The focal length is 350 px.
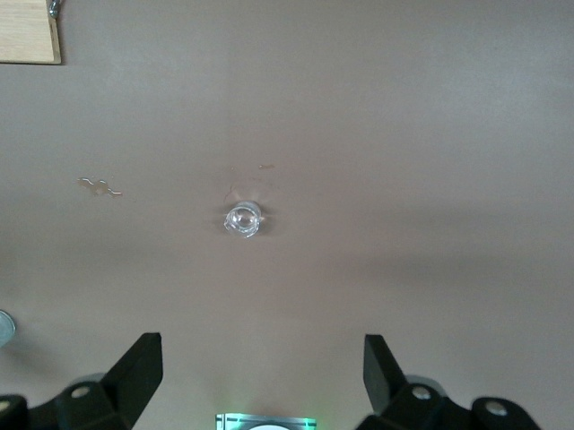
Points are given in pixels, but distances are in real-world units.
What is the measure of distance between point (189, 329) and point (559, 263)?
652mm

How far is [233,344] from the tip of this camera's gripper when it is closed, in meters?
0.513

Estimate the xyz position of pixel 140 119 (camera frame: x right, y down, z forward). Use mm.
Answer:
(-230, -150, 532)

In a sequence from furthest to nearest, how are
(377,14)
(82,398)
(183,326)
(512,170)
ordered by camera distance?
(183,326), (512,170), (377,14), (82,398)

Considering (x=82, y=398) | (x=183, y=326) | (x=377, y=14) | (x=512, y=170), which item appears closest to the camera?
(x=82, y=398)

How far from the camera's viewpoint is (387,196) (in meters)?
0.556

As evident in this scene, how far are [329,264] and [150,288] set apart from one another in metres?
0.317

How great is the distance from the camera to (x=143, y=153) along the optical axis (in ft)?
1.791

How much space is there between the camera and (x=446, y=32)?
1.613 ft

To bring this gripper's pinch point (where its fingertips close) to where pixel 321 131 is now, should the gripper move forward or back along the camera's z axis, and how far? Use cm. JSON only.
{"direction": "forward", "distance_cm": 36.8}

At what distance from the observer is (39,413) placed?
101 millimetres

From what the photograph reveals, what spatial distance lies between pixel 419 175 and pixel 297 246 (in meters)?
0.227

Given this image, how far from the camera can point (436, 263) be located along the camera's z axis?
586 mm

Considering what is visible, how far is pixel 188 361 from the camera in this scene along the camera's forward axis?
0.649 m

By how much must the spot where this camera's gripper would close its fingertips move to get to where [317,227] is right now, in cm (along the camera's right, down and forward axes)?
(5.8, -4.1, 40.9)

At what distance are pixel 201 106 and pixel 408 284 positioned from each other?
1.471 feet

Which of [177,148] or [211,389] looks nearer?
[177,148]

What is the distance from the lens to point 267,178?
0.552 m

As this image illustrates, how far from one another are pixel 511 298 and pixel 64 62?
0.820 m

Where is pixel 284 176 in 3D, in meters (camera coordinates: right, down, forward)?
(-0.007, -0.064, 0.551)

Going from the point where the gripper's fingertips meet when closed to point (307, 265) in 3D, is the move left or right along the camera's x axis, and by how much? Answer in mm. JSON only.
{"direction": "right", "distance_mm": 41}

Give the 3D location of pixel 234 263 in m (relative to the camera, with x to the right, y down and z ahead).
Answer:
(-0.094, 0.081, 0.593)

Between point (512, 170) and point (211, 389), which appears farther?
point (211, 389)

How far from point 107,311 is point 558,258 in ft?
2.592

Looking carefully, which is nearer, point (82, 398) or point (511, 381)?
point (82, 398)

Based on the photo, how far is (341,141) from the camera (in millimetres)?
535

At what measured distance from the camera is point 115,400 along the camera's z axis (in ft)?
0.365
